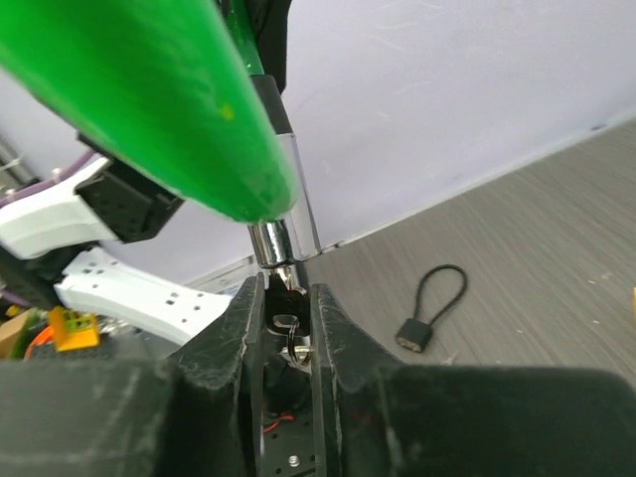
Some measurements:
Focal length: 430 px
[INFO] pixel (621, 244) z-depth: 51.6 centimeters
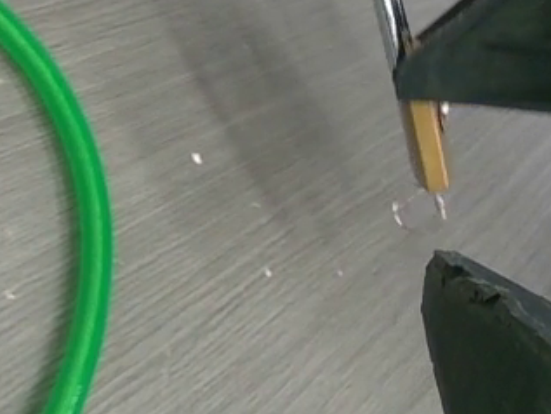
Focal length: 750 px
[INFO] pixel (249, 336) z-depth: 33.3 centimeters
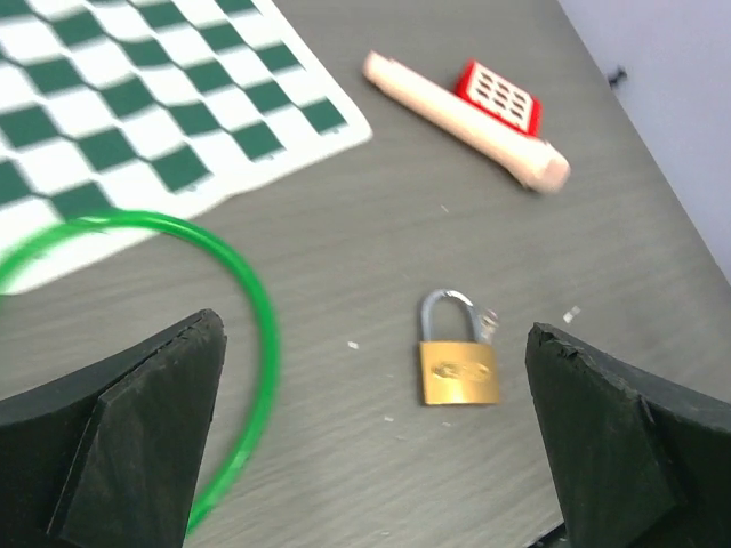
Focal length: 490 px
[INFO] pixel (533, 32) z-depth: 67.0 centimeters
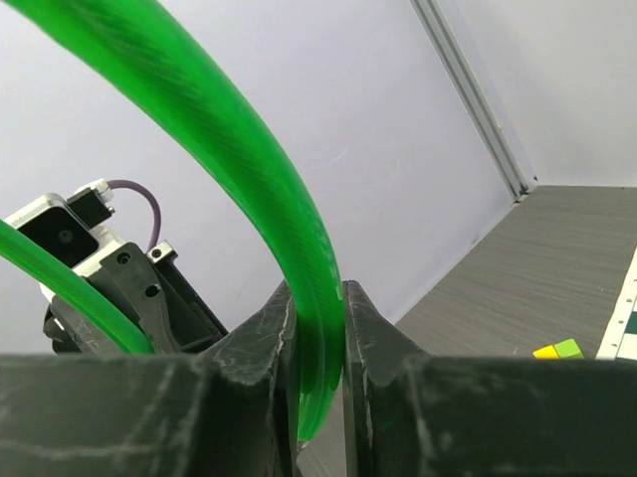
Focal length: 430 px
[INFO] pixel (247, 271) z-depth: 76.1 centimeters
